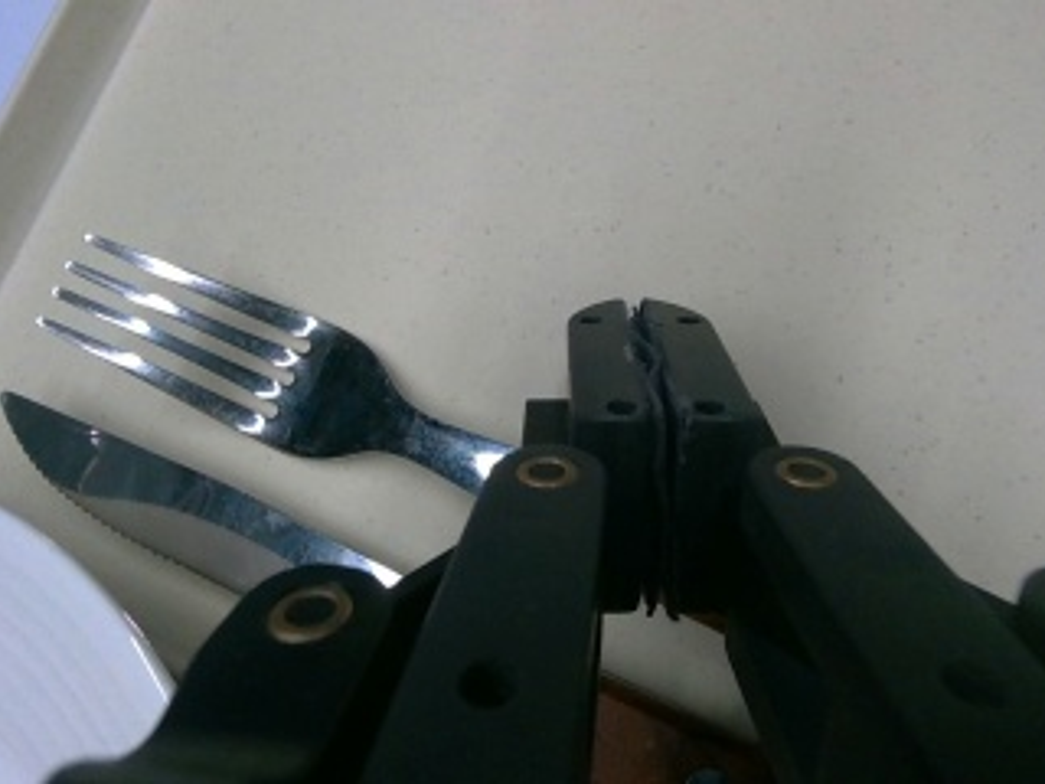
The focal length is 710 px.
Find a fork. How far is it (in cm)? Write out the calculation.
Location: (318, 403)
Opposite edges: (249, 432), (308, 315)
Size in the image = sqrt((308 - 249)^2 + (432 - 315)^2) = 131 px
True size: about 2.4 cm
Distance from the camera = focal length * true size / size in the image = 710 * 2.4 / 131 = 13.0 cm
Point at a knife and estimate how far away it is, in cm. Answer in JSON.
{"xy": [194, 517], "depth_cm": 12.5}
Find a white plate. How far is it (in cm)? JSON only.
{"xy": [27, 677], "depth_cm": 9.5}
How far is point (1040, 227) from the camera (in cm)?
10.2
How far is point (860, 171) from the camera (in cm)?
11.2
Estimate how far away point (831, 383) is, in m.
0.104
